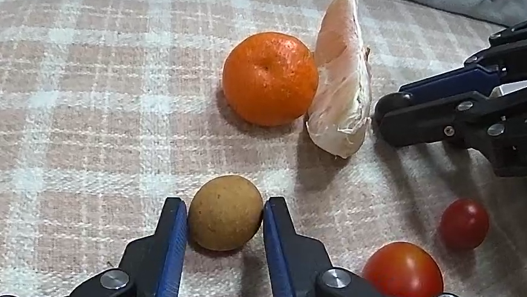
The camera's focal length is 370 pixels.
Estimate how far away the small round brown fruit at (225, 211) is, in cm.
12.3
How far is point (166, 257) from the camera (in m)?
0.090
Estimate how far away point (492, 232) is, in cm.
15.6
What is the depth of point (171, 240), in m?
0.098
